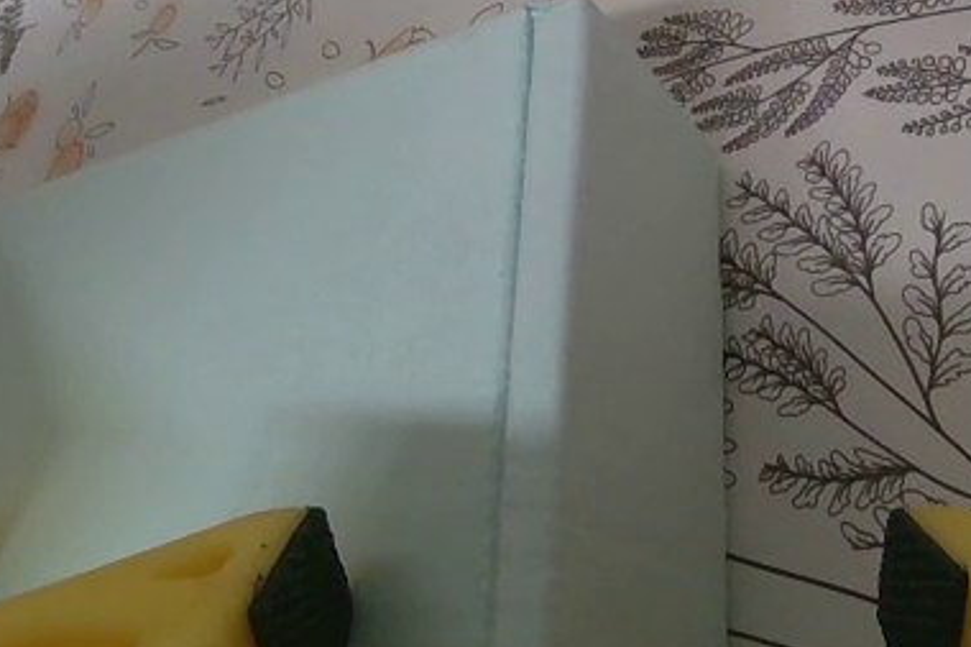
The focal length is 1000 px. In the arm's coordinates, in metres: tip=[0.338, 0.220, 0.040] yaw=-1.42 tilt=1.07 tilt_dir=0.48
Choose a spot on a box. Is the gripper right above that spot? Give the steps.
Box: at (405, 295)
Where the gripper would land: (615, 558)
Offset right in the picture ≈ -0.016 m
Offset up in the picture ≈ 0.026 m
Picture right, in the arm's axes = (cos(yaw), sin(yaw)) = (cos(-1.42), sin(-1.42)) = (0.150, -0.989)
Picture up, in the arm's axes = (-sin(yaw), cos(yaw)) = (0.989, 0.150)
Move = offset right × picture right + offset up × picture up = -0.016 × (0.150, -0.989) + 0.026 × (0.989, 0.150) = (0.023, 0.020) m
Goal = tip + move = (0.338, 0.220) + (0.023, 0.020) = (0.361, 0.240) m
Distance to move = √(0.023² + 0.020²) = 0.030 m
Lined up (within 0.02 m)? 0.030 ≥ 0.02, so no
